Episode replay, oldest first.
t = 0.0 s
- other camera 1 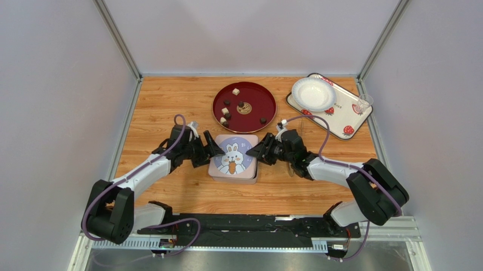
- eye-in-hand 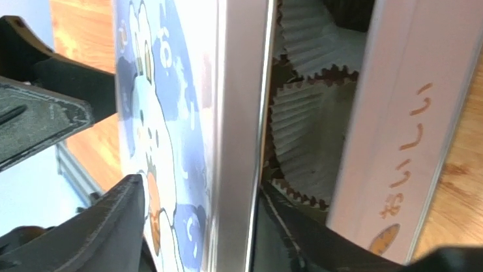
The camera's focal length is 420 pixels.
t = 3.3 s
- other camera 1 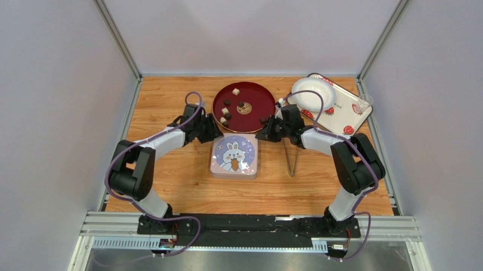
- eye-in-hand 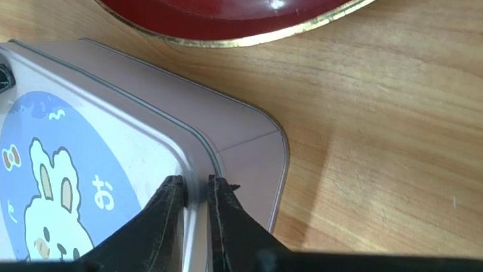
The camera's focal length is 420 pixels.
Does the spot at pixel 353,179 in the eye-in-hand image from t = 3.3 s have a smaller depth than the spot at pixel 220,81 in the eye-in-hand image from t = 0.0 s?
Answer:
no
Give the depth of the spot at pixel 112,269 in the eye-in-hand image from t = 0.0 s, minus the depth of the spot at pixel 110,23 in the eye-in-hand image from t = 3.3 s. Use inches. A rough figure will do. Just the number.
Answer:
-6
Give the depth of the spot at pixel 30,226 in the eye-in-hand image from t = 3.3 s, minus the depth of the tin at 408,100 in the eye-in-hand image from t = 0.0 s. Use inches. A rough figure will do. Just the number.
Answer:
4
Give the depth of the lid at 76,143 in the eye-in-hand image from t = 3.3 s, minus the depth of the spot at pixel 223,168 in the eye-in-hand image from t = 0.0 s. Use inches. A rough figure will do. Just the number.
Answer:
3
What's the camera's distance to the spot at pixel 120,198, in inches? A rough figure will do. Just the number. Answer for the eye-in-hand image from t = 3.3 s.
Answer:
7
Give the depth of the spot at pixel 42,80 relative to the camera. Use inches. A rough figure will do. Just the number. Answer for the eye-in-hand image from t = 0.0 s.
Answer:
11
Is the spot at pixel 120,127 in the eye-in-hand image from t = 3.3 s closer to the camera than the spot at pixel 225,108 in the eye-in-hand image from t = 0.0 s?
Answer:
no
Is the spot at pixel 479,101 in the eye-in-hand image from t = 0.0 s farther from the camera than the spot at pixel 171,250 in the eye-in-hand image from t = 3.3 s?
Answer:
yes
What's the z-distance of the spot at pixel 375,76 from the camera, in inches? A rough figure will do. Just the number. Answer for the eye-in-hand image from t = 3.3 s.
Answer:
6
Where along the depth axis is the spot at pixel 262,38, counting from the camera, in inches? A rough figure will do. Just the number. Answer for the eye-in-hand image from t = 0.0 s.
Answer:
4
